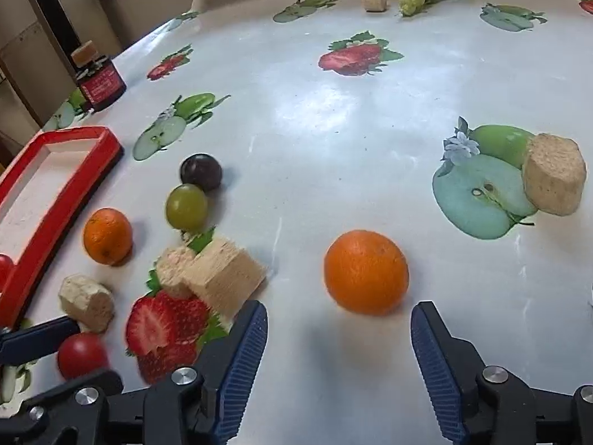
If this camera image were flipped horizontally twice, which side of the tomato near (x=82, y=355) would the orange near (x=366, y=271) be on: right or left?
right

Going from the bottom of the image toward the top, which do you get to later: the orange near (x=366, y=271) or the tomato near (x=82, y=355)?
the orange

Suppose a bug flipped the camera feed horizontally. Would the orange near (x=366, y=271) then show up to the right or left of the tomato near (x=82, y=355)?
left

